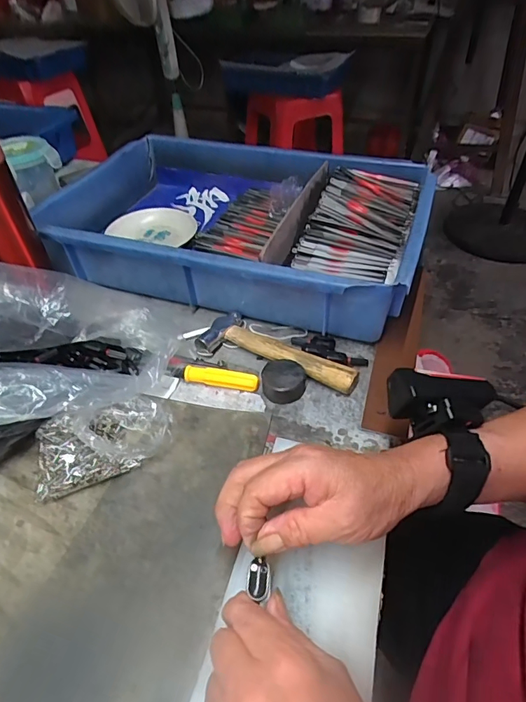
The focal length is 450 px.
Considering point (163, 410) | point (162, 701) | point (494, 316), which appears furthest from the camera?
point (494, 316)

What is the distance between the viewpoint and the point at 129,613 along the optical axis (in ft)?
0.918

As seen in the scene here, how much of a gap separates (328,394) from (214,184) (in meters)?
0.436

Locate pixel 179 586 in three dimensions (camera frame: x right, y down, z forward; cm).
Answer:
(-5.5, 15.4, 29.1)

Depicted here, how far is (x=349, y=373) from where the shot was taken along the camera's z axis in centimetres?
39.6

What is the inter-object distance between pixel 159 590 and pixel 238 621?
0.260 ft

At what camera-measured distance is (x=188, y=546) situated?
309 mm

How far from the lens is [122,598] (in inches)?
11.25

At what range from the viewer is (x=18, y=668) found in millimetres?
261

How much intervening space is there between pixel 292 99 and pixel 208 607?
5.628 ft

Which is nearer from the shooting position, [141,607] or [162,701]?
[162,701]

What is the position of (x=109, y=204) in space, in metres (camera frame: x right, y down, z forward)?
(-0.214, -0.205, 0.622)

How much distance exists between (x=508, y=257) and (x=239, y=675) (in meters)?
1.867

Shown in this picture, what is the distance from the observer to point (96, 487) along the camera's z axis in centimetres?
34.2

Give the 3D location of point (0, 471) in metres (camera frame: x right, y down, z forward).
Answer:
(-0.210, 0.097, 0.354)

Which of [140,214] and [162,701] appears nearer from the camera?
[162,701]

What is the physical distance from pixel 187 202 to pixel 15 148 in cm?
24.0

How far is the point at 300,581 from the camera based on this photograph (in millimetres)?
281

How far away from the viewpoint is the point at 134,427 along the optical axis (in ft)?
1.244

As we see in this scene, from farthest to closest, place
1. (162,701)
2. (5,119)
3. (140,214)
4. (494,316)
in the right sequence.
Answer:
(494,316) → (5,119) → (140,214) → (162,701)

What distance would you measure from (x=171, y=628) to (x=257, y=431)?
0.507ft

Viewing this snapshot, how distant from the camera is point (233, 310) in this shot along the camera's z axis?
18.79 inches

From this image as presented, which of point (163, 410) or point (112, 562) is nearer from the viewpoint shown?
point (112, 562)
